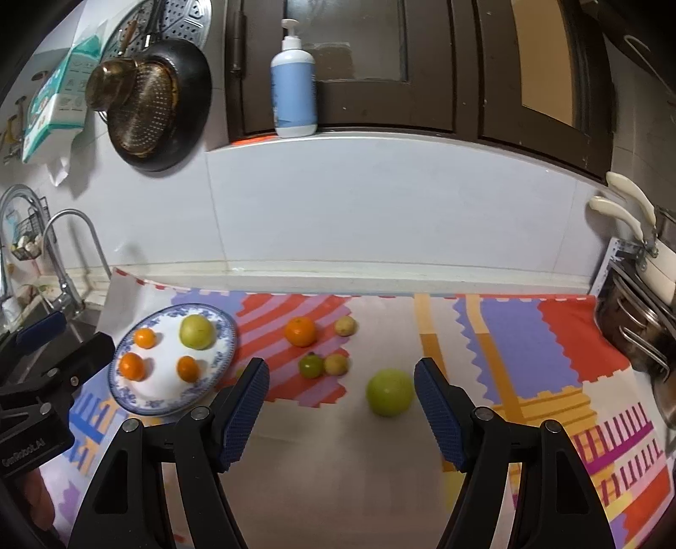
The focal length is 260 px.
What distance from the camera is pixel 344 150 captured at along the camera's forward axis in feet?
0.994

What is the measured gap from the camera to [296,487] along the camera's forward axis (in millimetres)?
186

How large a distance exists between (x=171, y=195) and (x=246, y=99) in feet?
0.664

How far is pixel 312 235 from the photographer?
14.94 inches

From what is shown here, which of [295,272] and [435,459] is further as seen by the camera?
[295,272]

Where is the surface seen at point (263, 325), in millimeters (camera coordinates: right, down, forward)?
(-116, 51, 372)

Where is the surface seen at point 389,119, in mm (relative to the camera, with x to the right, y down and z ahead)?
(72, -260, 329)

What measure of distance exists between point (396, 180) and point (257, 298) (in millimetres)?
283

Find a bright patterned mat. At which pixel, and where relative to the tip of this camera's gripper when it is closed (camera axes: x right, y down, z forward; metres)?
(549, 333), offset (0.344, 0.035, 0.199)

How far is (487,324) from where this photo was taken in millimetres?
358

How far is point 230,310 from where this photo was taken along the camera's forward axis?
1.304 feet

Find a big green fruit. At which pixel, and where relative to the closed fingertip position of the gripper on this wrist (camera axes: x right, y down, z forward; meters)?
(389, 391), offset (0.045, 0.061, 0.107)

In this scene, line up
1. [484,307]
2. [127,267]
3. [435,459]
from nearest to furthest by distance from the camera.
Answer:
[435,459], [484,307], [127,267]

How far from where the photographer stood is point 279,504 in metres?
0.169

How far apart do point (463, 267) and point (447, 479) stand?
31.2 centimetres

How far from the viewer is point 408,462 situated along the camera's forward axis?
0.669 ft

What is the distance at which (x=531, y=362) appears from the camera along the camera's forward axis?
28.7 cm

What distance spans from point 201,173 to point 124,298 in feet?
0.912

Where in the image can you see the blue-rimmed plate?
(126,399)

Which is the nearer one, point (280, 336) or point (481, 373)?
point (481, 373)
